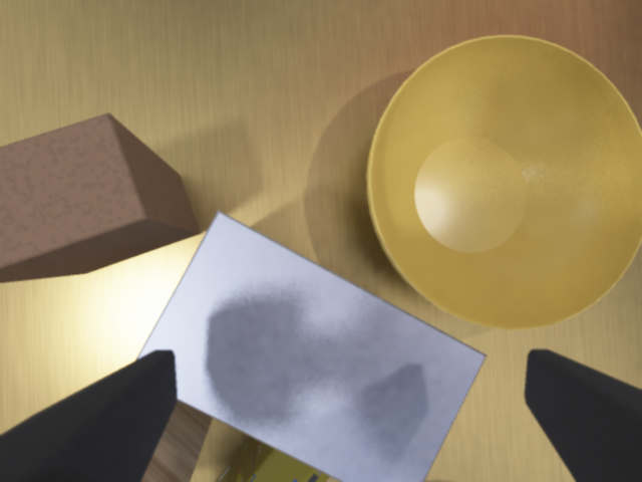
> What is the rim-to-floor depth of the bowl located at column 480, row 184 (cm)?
around 5.8 centimetres
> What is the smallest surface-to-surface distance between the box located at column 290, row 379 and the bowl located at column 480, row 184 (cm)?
around 1.3 centimetres
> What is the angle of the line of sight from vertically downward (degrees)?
around 6°
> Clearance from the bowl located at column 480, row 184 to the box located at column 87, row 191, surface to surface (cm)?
around 10.0 centimetres
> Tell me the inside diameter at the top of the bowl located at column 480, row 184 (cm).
around 16.4 centimetres
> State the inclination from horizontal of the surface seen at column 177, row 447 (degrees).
around 90°
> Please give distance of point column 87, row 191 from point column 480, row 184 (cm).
around 24.8 centimetres
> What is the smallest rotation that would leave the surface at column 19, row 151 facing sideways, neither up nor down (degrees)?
around 90°
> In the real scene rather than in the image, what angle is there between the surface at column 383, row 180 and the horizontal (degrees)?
around 47°
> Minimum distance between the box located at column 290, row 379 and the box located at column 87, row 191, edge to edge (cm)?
around 2.3 centimetres
